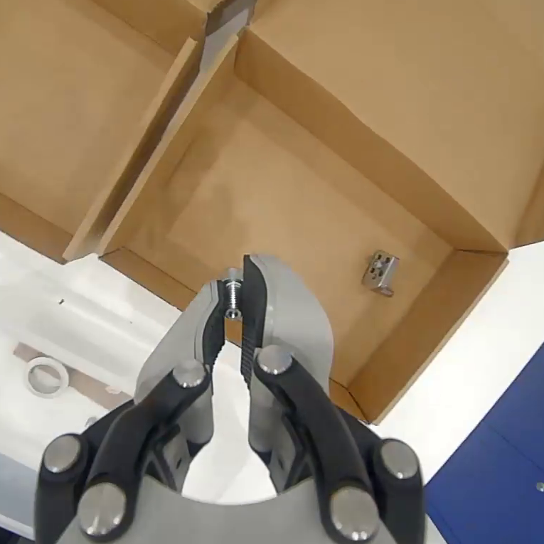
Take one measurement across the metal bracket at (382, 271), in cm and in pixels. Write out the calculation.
True span ≈ 4.1 cm
Endpoints: (375, 291), (390, 255)
Span in the image = √((390 − 375)² + (291 − 255)²) = 39 px
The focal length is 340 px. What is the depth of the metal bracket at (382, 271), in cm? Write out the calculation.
Distance from the camera = focal length × true span / span in the image = 340 × 4.1 / 39 = 35.7 cm
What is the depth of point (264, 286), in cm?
11.0
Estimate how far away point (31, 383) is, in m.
0.361
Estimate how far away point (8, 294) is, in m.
0.336
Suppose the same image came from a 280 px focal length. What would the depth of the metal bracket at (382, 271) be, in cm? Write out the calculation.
Distance from the camera = focal length × true span / span in the image = 280 × 4.1 / 39 = 29.4 cm
